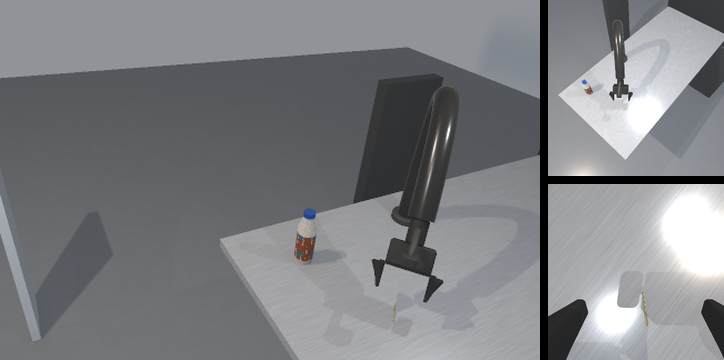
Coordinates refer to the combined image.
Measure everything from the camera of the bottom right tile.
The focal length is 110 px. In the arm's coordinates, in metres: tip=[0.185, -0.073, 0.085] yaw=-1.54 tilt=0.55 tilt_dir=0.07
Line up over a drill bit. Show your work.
Drill bit: pixel (645, 310)
Where the gripper would land: (645, 296)
Gap right in the image: about -0.001 m
Gap up in the image: about -0.021 m
Image right, in the arm's axes = (cos(yaw), sin(yaw)) = (cos(-1.54), sin(-1.54)) = (0.031, -1.000)
Image up, in the arm's axes = (-sin(yaw), cos(yaw)) = (1.000, 0.031)
Move = gap right * image right + gap up * image up = -0.001 * (0.031, -1.000) + (-0.021) * (1.000, 0.031) = (-0.021, 0.000) m
Target = tip + move = (0.185, -0.073) + (-0.021, 0.000) = (0.164, -0.073) m
Distance to move = sqrt((-0.021)^2 + 0.000^2) = 0.021 m
Lined up before moving (within 0.02 m)? 0.021 >= 0.02, so no
